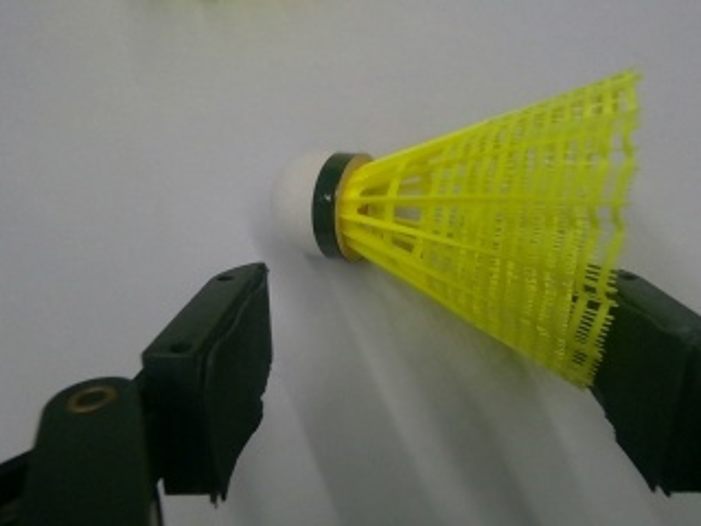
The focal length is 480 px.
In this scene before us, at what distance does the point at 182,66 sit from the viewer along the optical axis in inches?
6.24

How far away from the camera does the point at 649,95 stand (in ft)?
0.46

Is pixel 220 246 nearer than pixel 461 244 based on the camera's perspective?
No

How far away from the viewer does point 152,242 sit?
0.14 meters

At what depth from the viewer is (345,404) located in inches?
4.58

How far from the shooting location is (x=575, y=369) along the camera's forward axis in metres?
0.08

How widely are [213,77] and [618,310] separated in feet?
0.45

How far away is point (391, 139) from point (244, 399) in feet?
0.30

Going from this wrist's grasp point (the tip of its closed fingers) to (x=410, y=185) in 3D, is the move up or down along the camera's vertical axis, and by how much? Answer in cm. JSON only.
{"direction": "up", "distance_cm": 2.5}

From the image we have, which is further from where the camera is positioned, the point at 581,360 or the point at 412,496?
the point at 412,496

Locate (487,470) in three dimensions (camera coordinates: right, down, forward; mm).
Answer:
(32, 48, 108)

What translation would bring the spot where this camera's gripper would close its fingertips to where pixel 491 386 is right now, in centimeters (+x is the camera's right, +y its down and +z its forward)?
(1.9, 2.2, 0.3)

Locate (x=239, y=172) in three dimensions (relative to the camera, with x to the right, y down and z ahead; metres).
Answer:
(-0.032, -0.027, 0.142)

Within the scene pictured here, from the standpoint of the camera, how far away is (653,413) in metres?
0.07

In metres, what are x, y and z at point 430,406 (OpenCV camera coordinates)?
(0.020, 0.035, 0.114)

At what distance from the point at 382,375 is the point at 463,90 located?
0.09 m

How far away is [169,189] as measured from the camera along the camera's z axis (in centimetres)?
14.2

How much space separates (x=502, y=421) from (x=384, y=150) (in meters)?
0.08

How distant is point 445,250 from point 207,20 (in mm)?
129

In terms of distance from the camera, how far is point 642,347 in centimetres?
7.2

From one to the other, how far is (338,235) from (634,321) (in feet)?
0.20

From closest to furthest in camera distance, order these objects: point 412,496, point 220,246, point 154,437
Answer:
point 154,437
point 412,496
point 220,246

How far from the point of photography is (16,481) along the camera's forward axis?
58 millimetres

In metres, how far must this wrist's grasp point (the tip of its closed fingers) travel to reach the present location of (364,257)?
0.02

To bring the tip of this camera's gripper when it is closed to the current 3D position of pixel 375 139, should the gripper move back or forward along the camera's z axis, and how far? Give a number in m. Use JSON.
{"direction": "forward", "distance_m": 0.031}

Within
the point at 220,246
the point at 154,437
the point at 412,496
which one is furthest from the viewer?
the point at 220,246

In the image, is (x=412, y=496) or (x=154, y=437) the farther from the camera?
(x=412, y=496)
